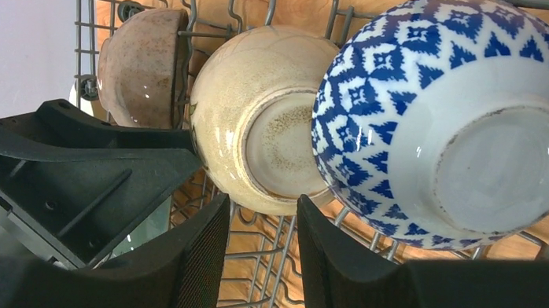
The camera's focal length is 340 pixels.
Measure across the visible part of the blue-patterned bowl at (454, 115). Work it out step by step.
Real span: about 9.2 cm
Edge pixels: (398, 239), (508, 4)
Apparent span = sqrt((508 - 398)^2 + (239 - 4)^2) = 259 px
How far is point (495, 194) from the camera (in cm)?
10.7
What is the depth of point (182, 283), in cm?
7.4
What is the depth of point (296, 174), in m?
0.178
